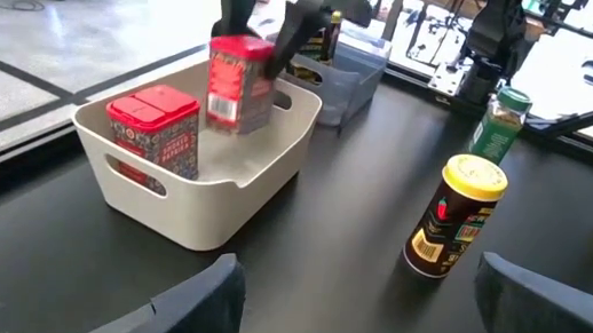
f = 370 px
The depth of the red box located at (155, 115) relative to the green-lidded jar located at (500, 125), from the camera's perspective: closer.
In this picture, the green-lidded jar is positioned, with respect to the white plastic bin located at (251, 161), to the right.
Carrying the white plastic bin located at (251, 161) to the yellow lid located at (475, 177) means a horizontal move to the right in the frame.
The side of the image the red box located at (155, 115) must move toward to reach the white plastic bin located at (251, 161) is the right.
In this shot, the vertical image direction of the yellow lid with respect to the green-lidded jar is down.
